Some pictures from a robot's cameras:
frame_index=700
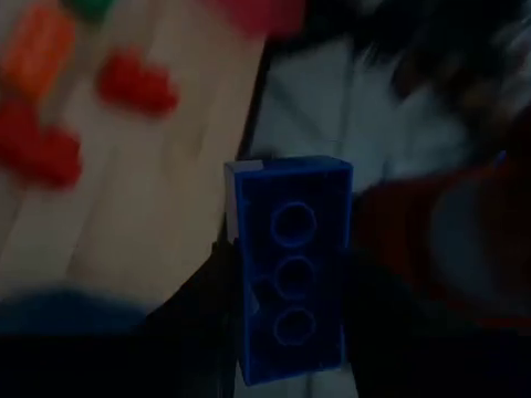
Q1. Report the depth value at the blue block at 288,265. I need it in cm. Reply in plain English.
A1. 10.1 cm from the camera.

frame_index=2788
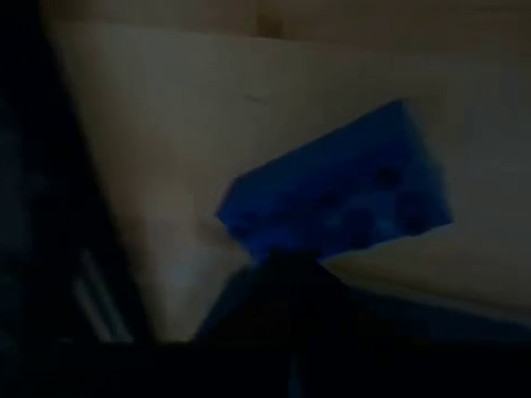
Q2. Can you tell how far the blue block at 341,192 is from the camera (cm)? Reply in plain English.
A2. Roughly 10.3 cm.

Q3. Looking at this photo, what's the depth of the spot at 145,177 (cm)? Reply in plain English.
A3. Looks like 14.6 cm.

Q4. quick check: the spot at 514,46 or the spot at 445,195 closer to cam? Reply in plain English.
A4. the spot at 514,46

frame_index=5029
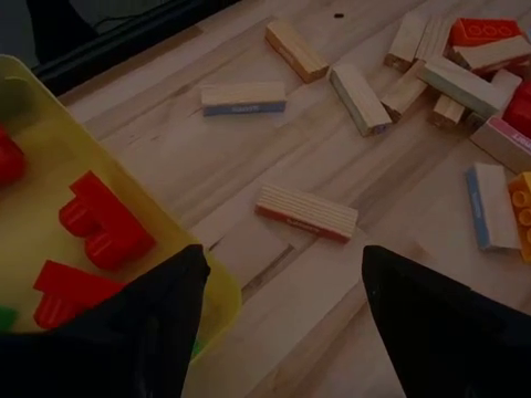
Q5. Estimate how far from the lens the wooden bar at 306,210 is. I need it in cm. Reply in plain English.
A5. Approximately 27.3 cm.

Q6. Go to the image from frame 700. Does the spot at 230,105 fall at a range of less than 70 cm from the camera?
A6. Yes.

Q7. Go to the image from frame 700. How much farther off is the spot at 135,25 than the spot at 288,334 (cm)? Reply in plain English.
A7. 22.8 cm.

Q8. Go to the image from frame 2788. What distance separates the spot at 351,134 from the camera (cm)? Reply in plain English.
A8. The depth is 10.3 cm.

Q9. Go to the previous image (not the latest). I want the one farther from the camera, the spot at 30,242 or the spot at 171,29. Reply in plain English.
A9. It would be the spot at 30,242.

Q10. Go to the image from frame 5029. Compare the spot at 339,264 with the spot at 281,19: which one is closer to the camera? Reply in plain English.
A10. Should be the spot at 339,264.

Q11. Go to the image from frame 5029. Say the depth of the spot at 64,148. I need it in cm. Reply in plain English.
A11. It's roughly 29.0 cm from the lens.

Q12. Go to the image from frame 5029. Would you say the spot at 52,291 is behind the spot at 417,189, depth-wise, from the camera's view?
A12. No.

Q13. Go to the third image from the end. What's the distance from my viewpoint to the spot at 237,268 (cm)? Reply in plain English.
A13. Somewhere near 8.8 cm.

